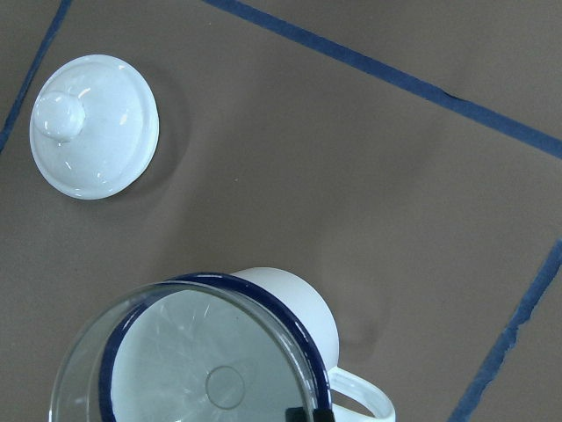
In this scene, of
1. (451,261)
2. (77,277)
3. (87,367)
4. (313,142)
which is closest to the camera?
(87,367)

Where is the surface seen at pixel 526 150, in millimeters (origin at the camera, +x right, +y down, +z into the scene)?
(146, -37, 242)

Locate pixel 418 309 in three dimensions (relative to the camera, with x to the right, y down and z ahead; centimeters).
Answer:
(8.5, 6.0, 25.3)

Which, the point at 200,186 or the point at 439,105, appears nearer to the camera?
the point at 439,105

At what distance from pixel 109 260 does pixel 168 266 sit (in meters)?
0.05

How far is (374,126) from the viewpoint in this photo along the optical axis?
0.26m

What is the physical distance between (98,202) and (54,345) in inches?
4.58

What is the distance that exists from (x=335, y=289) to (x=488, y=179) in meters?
0.12

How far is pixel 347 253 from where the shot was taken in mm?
264

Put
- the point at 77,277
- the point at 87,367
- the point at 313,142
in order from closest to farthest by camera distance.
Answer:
the point at 87,367
the point at 313,142
the point at 77,277

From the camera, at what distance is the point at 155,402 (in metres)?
0.21

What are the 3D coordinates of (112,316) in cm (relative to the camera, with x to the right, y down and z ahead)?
(-8.6, 5.3, 20.9)

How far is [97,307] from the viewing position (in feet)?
1.01

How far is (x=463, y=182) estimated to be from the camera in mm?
250

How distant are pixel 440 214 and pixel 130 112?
0.718 feet

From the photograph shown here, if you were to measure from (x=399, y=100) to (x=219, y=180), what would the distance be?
0.13 m

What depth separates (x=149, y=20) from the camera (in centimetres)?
30.7

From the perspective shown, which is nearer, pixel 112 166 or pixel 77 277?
pixel 112 166

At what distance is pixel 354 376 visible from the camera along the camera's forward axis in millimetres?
255

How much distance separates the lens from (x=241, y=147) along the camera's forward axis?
0.28 m

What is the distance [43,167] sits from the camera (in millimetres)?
303

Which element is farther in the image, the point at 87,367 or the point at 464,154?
the point at 464,154

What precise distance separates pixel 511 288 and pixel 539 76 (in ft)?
0.42
